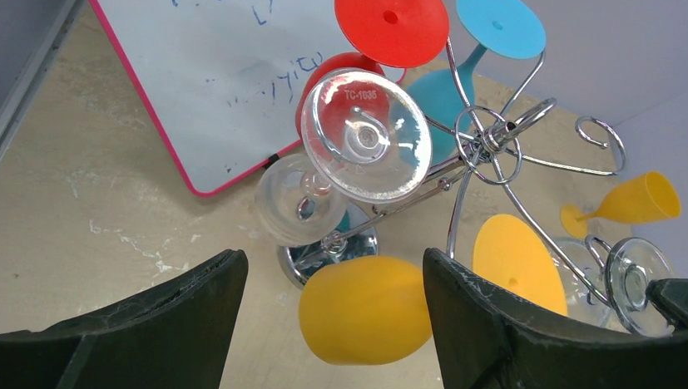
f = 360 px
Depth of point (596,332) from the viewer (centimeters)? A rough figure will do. approximately 6 cm
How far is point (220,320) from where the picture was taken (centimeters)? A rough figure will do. approximately 12 cm
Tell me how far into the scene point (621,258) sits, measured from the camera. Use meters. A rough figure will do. approximately 0.20 m
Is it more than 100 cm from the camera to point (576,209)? no
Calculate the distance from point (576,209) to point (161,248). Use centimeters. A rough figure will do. approximately 77 cm
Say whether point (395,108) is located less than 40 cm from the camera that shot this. yes
